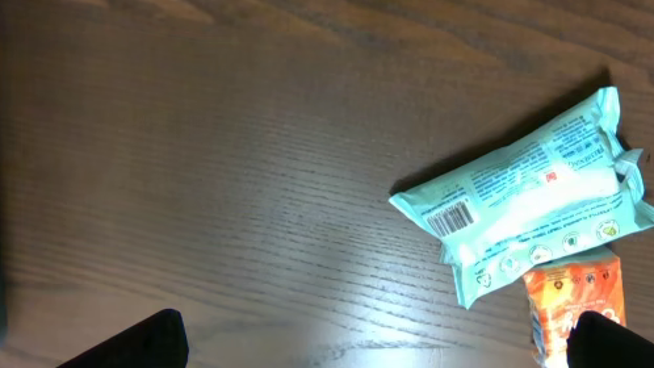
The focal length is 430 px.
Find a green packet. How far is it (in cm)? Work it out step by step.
Position in the image: (541, 201)
Opposite edges: (441, 252), (640, 150)
Span in the image = √((640 − 441)² + (252 − 150)²) = 224 px
Physical span ≈ 12.2 cm
Distance = focal length × physical span ÷ span in the image = 430 × 12.2 ÷ 224 = 23.4 cm
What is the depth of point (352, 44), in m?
0.23
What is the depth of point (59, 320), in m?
0.29
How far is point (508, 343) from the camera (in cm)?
28.3
